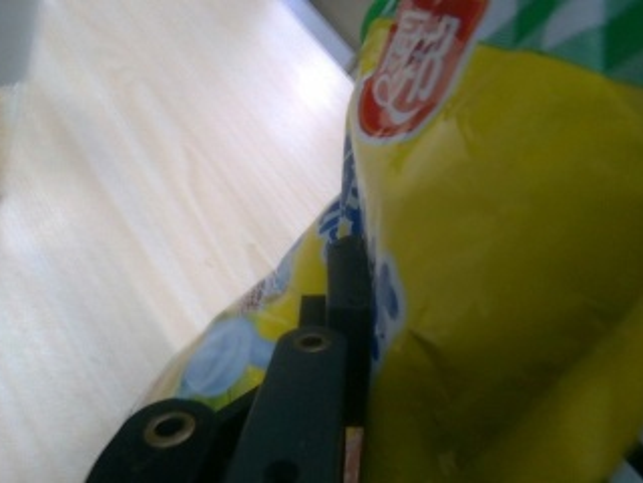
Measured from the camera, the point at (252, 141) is 14 in away.
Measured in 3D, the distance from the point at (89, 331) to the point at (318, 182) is 9 in.
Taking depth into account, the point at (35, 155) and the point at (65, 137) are 1 in apart.
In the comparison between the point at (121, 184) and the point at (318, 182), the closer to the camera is the point at (121, 184).
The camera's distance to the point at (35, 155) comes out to 9 in.
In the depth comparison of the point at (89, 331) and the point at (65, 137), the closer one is the point at (89, 331).
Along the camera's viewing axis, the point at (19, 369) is 7 in out.
